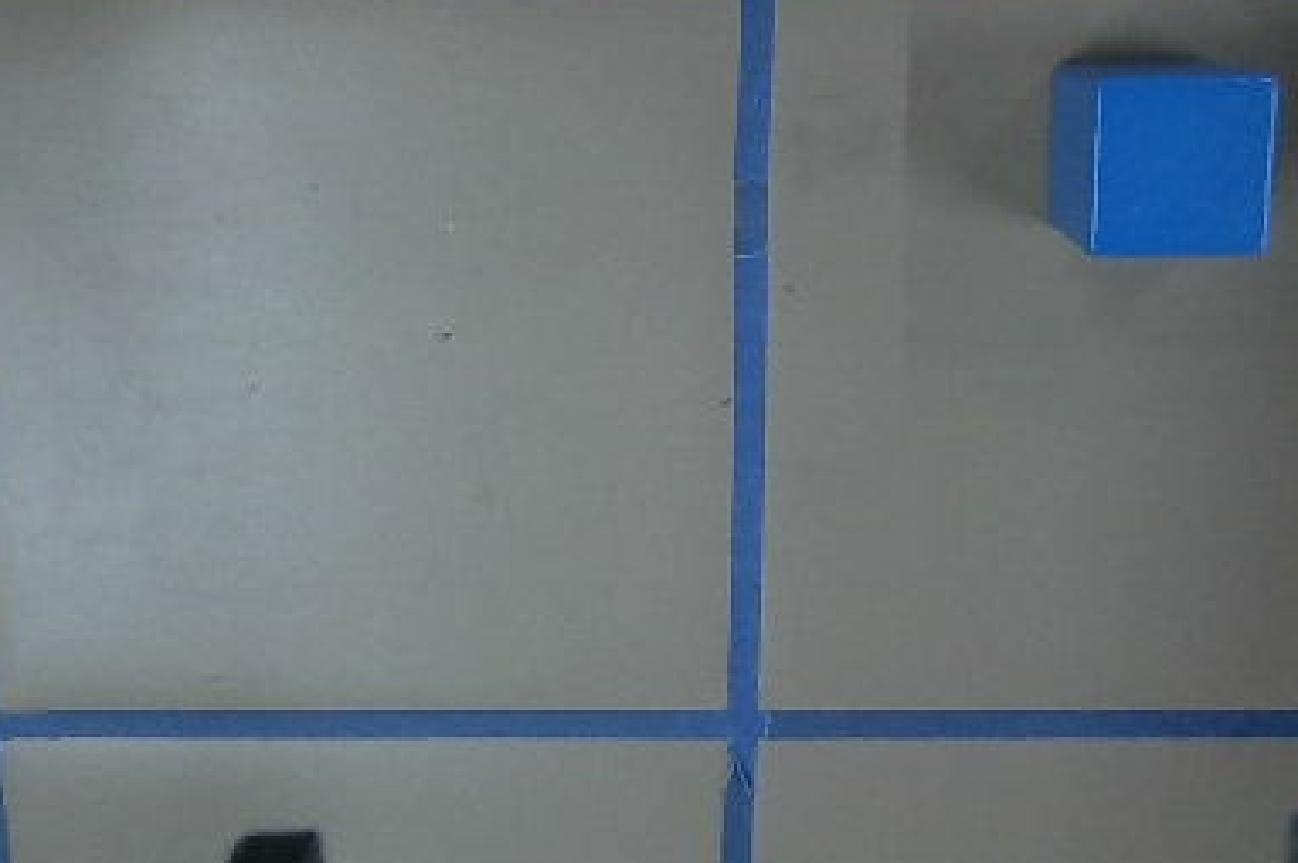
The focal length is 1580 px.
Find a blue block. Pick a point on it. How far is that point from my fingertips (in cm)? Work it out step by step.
Where the fingertips would meet: at (797, 862), depth ≈ 16.0 cm
Blue block: at (1160, 144), depth ≈ 42.2 cm
Forward = object depth - fingertip depth = 42.2 - 16.0 = 26.2 cm
Right of the fingertips ≈ 11.7 cm
Down from the fingertips ≈ -9.8 cm
Total distance = √(forward² + right² + down²) = √(26.2² + 11.7² + (-9.8)²) = 30.3 cm
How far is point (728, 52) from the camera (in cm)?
46.5
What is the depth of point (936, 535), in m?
0.498
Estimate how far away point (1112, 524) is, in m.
0.498
